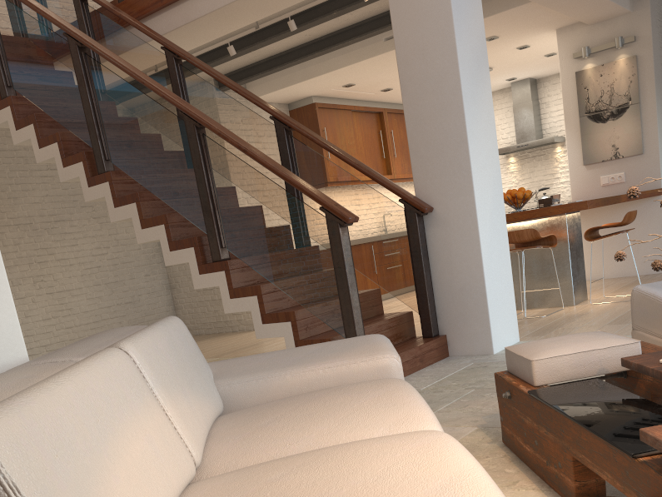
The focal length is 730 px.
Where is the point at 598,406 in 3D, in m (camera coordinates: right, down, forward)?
(0.79, 0.46, 2.09)

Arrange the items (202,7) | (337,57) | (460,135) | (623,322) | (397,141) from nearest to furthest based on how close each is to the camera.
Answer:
(460,135) → (623,322) → (202,7) → (337,57) → (397,141)

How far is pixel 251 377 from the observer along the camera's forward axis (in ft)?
8.74

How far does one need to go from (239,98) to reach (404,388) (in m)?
7.83

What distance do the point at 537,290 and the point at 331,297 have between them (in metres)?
2.91

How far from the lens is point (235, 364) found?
287 centimetres

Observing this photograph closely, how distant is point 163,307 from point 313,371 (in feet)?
25.6

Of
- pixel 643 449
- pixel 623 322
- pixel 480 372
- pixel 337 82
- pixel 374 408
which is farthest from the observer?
pixel 337 82

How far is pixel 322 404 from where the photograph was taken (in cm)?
221

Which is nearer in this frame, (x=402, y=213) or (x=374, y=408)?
(x=374, y=408)

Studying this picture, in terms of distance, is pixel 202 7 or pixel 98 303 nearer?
pixel 202 7

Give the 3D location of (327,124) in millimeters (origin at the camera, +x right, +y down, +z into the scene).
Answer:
(-38, -1609, 10305)

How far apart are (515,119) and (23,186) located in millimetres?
7053

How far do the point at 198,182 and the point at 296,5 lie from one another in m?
2.83

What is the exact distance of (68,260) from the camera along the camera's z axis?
9.10 meters

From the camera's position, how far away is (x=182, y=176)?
17.0 ft

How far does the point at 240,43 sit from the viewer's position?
7884mm

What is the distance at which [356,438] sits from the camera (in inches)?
74.7

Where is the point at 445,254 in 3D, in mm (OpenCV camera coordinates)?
(791, 43, 5087)

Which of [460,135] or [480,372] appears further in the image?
[460,135]

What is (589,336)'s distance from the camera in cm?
268

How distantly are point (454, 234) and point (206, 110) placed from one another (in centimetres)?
239

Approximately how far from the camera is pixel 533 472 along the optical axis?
2.49 m
